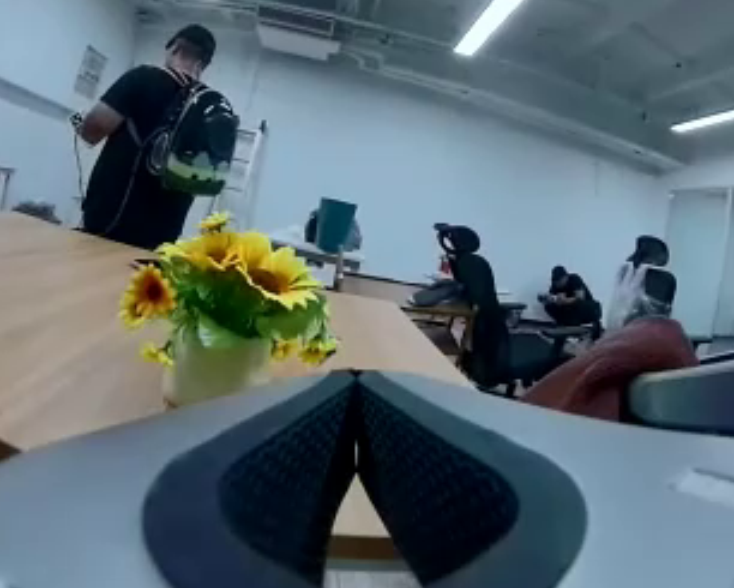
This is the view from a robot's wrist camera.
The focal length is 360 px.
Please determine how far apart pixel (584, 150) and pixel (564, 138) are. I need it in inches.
14.8in.
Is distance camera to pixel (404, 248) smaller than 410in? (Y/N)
Y.
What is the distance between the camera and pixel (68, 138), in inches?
120.3in.
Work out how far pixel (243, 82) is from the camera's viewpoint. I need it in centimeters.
379.0cm.
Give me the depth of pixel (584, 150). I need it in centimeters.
451.7cm.
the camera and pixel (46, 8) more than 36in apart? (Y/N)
Y.
